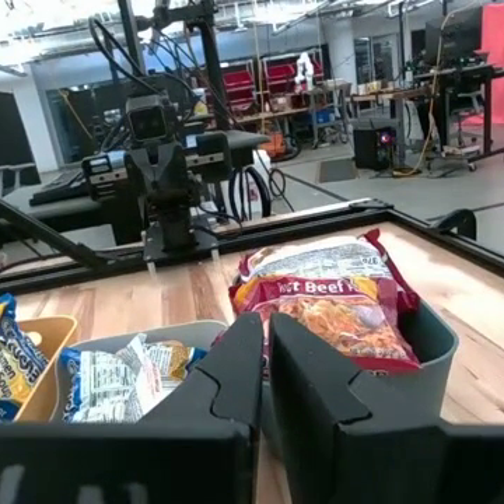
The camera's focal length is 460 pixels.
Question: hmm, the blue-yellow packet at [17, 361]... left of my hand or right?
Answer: left

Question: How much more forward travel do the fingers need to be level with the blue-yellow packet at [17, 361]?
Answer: Roughly 226 millimetres ahead of the tips.

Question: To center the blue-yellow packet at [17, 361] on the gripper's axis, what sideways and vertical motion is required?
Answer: Go 182 millimetres left and 160 millimetres down.

